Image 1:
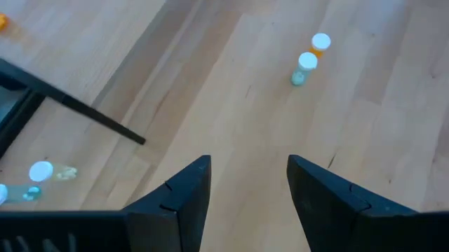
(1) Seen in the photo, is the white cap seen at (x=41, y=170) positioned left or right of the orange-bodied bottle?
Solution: left
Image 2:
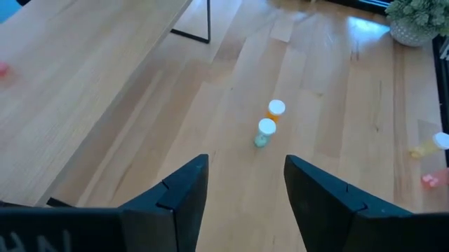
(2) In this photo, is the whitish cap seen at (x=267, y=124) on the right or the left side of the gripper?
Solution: right
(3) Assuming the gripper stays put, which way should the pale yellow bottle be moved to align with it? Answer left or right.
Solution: left
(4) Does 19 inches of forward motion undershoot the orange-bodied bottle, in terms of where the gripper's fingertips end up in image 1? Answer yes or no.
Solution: No
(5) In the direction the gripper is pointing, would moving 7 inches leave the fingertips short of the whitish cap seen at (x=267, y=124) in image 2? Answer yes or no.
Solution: Yes
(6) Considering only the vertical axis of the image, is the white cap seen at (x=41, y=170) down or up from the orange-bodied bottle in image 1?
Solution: down
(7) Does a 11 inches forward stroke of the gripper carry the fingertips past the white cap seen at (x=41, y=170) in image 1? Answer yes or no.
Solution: Yes
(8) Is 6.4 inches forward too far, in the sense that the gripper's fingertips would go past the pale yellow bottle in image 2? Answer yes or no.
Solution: No
